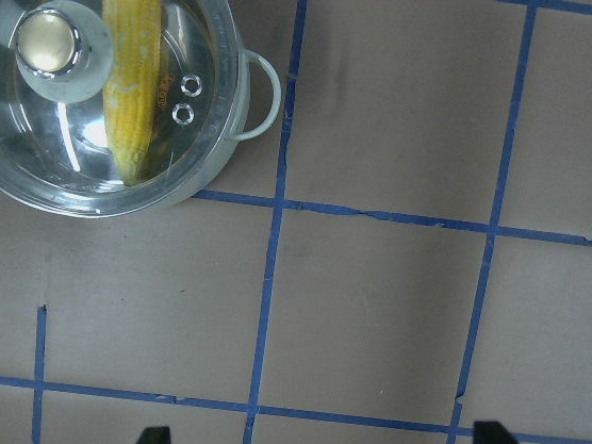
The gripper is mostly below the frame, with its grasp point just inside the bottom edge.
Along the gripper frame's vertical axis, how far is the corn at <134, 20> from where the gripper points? Move the gripper 22.4 cm up.
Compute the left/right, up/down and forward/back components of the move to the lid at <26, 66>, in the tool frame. It's 18.2 cm to the left, 16.4 cm up and 18.6 cm forward.
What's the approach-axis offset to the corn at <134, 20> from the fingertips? Still 27.7 cm.
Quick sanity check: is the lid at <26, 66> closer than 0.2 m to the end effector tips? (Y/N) N.
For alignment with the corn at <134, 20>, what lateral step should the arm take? 13.6 cm to the left or so.
